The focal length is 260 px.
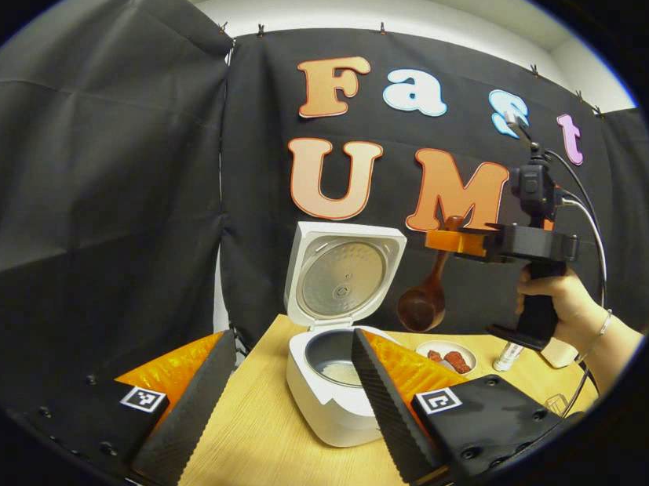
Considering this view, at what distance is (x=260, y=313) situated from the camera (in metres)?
1.040

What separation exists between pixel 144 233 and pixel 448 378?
2.505ft

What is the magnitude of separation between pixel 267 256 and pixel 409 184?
0.628 m

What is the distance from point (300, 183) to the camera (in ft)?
2.928

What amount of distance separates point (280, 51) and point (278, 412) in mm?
1425

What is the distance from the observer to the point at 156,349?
0.632 meters

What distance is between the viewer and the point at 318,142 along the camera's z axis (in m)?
0.847

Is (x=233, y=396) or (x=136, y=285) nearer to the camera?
(x=233, y=396)

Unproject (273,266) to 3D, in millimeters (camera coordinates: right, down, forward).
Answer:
(-206, 109, 1005)

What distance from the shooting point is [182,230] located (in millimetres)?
751

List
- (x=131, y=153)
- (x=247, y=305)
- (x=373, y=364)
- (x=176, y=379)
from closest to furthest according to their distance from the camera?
(x=176, y=379) < (x=373, y=364) < (x=131, y=153) < (x=247, y=305)

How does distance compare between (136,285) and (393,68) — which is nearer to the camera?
(136,285)

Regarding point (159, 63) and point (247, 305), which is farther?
point (247, 305)

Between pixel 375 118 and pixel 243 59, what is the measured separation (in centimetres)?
70.6

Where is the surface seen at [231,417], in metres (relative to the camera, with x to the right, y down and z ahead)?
(-0.166, 0.400, 0.359)

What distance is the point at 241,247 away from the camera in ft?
3.231

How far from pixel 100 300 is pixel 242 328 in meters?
0.696

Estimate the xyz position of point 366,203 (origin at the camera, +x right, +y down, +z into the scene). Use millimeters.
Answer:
(146, -153, 851)

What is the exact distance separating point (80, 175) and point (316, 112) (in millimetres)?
812

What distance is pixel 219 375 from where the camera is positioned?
11.0cm

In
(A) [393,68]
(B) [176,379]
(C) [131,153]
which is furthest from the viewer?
(A) [393,68]

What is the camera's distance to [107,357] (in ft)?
1.434

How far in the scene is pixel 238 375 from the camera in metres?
0.497
